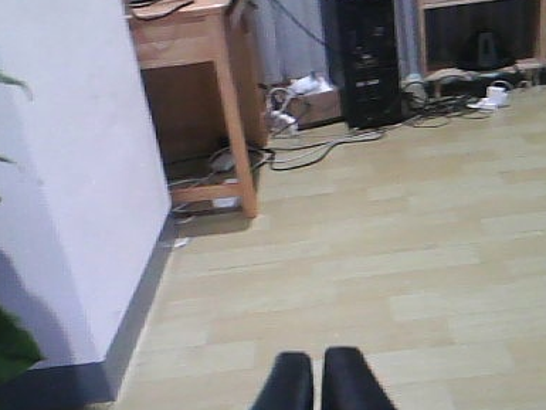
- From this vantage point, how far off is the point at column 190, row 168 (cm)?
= 302.5
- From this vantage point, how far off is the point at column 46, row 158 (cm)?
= 145.9
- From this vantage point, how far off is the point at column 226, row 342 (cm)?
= 176.4
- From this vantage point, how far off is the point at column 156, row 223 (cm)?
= 217.2
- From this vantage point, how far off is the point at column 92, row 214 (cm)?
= 165.8
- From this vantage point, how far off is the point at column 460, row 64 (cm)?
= 344.4
